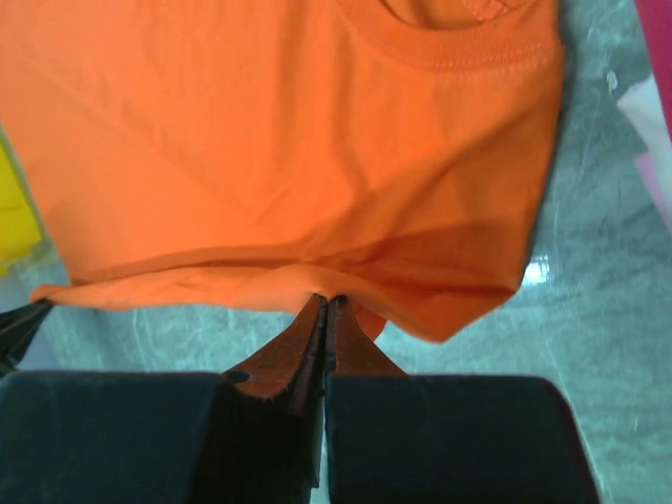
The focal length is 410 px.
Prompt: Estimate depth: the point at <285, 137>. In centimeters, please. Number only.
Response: 27.1

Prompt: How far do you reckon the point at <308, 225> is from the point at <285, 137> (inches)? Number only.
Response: 2.4

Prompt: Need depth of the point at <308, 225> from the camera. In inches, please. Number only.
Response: 11.0

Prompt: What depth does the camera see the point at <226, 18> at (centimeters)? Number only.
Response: 27.0

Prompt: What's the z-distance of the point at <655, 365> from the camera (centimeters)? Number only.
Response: 18.7

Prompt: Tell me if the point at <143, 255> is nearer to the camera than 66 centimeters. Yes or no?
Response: yes

